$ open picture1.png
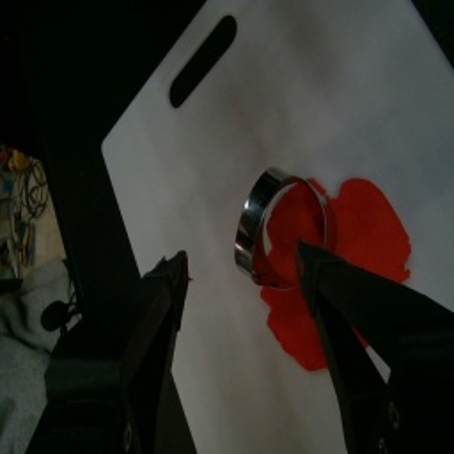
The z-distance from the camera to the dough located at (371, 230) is seven inches.
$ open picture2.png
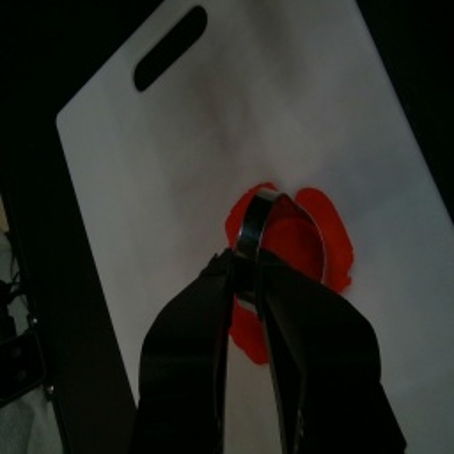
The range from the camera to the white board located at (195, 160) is nine inches.
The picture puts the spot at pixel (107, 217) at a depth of eleven inches.
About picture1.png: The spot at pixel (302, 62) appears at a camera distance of eight inches.
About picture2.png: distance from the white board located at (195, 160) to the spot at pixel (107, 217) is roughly four inches
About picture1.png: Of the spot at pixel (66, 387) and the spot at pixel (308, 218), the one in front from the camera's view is the spot at pixel (66, 387).
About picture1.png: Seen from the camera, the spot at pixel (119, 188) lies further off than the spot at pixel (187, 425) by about two inches.
